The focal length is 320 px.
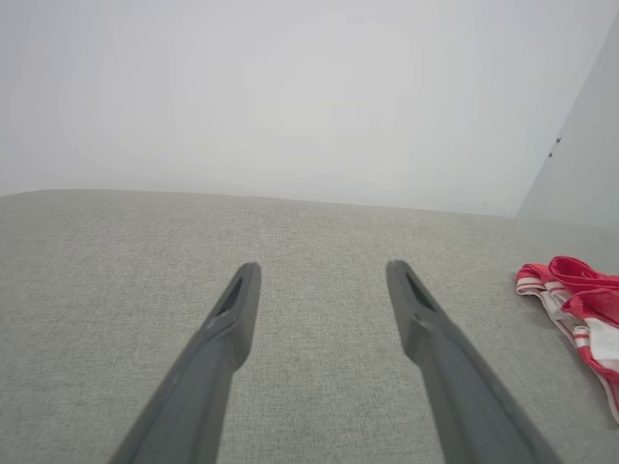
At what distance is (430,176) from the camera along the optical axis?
0.704 m

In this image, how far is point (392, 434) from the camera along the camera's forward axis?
199 millimetres

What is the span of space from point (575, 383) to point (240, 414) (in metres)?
0.261

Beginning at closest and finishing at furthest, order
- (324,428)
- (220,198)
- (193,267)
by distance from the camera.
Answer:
1. (324,428)
2. (193,267)
3. (220,198)

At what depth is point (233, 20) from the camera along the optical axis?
19.42 inches

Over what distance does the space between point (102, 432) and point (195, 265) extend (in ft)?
0.502

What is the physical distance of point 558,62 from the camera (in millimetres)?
617

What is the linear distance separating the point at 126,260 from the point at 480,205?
0.767m

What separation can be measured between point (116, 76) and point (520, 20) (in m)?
0.735

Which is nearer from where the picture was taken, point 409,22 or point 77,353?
point 77,353

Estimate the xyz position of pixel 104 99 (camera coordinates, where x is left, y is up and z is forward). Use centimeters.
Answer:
(34.2, 22.1, 52.8)

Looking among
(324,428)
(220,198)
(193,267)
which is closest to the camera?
(324,428)

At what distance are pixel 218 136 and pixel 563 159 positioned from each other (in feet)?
2.654

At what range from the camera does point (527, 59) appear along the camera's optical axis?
60.2cm

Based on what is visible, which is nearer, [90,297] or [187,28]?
[90,297]

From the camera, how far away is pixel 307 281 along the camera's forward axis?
305mm

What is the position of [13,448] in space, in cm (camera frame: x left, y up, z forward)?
(16.2, -11.9, 17.3)

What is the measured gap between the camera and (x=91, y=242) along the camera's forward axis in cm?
33.6

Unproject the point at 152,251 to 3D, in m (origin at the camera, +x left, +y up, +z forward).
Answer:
(0.160, -0.019, 0.330)

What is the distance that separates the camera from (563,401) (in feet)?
0.748

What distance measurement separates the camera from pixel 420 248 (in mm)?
381

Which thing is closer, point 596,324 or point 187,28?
point 596,324

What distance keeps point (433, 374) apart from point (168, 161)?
0.622 meters
